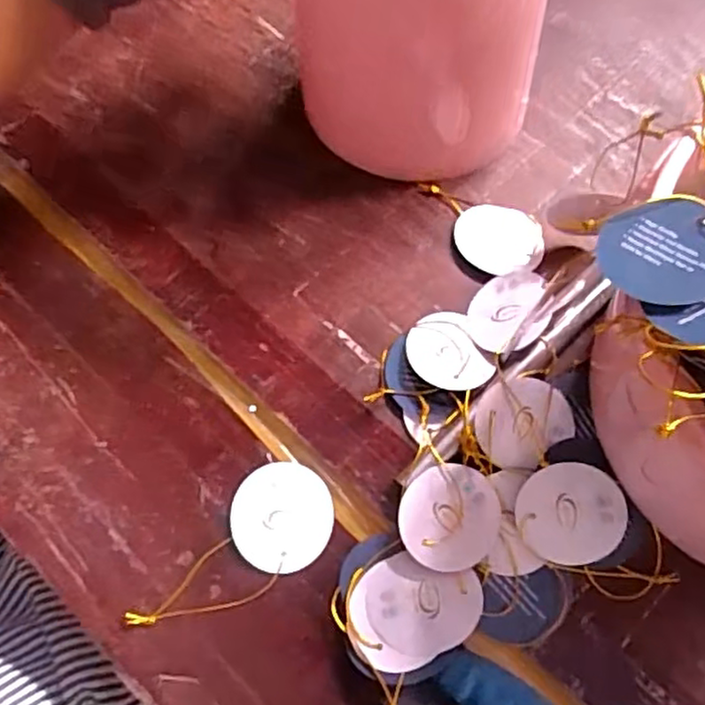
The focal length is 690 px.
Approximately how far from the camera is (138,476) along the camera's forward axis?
0.367 meters

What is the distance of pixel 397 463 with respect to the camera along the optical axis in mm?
359

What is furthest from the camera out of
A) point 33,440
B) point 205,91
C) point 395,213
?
point 205,91

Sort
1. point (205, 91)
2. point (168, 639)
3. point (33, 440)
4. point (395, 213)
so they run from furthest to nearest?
point (205, 91) → point (395, 213) → point (33, 440) → point (168, 639)

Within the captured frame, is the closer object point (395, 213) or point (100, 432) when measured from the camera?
point (100, 432)

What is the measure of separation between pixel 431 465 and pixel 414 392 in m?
0.042

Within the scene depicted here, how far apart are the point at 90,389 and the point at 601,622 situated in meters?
0.290

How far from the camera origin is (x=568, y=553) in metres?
0.331

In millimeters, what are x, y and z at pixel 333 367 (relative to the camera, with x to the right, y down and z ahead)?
(-10, 8, 384)

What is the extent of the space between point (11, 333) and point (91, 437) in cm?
8.0

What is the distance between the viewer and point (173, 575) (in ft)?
1.139

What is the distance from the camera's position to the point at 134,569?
348 mm

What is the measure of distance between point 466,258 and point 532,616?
0.198 metres

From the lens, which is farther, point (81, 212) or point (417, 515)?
point (81, 212)

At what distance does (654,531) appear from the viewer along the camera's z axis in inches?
13.05

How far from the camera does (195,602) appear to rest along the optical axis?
0.341m

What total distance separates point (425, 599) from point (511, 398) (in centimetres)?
10.8

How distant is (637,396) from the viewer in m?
0.294

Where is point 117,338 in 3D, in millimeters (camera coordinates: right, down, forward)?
(-129, -7, 397)

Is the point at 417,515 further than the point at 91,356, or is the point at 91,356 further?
the point at 91,356

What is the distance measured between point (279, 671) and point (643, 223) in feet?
0.837

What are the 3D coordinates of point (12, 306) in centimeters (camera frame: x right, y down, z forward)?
(-18.9, -2.6, 40.7)

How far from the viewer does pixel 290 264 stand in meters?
0.408
